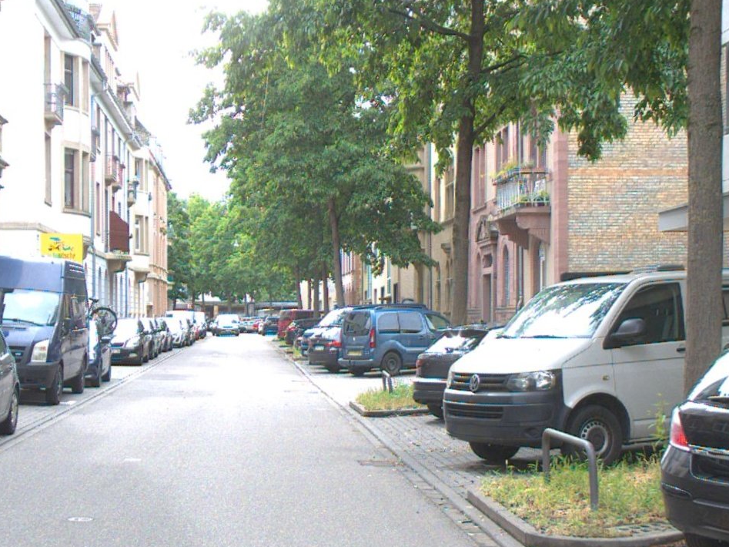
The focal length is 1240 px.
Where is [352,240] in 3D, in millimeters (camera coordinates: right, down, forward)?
(-551, -1412, 56871)

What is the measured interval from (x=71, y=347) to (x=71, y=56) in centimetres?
2405

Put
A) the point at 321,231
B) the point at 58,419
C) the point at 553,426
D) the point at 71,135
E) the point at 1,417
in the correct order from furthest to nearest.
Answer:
1. the point at 321,231
2. the point at 71,135
3. the point at 58,419
4. the point at 1,417
5. the point at 553,426

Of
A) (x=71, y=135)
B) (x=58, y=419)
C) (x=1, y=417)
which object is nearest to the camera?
(x=1, y=417)

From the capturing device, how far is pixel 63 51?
1731 inches

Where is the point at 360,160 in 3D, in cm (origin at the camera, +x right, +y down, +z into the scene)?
(-17, -396, 4614)

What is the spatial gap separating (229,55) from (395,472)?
1158 cm

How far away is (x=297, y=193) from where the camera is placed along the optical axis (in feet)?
176

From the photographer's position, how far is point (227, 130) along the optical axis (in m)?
48.0

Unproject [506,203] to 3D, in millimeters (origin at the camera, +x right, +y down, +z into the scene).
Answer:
(4141, -1945, 37043)

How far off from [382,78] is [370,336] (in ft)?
34.4

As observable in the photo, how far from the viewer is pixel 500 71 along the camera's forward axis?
85.9ft

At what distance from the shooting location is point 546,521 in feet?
28.9

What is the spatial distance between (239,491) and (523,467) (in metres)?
3.31

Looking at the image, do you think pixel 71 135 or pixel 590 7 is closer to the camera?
pixel 590 7

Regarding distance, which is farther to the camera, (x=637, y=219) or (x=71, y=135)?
(x=71, y=135)

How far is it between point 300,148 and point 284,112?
16.3 ft

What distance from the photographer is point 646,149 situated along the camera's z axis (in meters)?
34.5

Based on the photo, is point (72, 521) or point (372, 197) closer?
point (72, 521)

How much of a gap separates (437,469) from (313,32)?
1022 cm

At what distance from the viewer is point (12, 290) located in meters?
21.8

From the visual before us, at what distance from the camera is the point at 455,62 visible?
974 inches

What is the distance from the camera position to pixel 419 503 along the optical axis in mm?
10676
